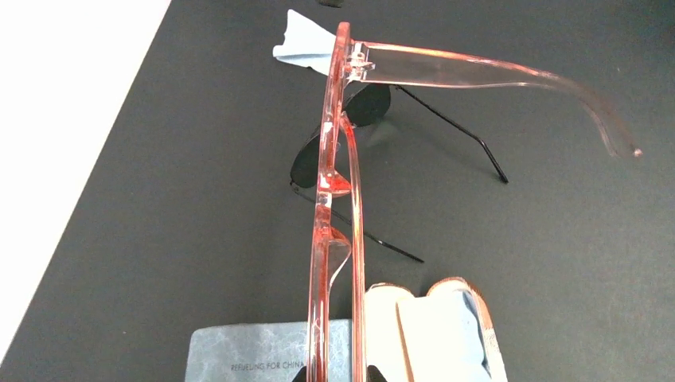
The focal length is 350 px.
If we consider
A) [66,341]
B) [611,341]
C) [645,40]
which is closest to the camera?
[611,341]

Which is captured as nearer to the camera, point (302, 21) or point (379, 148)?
point (379, 148)

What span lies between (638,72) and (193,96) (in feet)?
1.694

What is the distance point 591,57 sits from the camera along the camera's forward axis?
327 millimetres

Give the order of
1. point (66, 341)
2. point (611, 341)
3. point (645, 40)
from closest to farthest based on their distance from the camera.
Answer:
point (611, 341) < point (645, 40) < point (66, 341)

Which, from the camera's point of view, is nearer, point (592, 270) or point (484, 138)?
point (592, 270)

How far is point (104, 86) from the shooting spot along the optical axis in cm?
53.7

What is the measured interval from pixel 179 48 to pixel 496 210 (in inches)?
21.01

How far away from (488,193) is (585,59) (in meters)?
0.165

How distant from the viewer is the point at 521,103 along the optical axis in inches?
13.05

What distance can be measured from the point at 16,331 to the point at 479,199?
1.886ft

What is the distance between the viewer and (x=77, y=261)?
0.444 m

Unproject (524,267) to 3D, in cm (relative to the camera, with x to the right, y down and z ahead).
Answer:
(14.8, 5.9, 27.7)

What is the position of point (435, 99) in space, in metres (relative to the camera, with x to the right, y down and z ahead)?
(0.101, -0.100, 0.364)

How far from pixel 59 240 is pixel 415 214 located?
49.6 centimetres

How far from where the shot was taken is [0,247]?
0.428 meters

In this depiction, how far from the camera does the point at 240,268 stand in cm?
36.1

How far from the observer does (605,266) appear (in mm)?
259

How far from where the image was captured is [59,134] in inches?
18.95

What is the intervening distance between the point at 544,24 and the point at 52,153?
0.634 m

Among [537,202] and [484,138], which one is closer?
[537,202]

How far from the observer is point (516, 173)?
308 mm

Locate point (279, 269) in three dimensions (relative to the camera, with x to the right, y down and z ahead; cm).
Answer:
(-6.0, 7.6, 34.6)
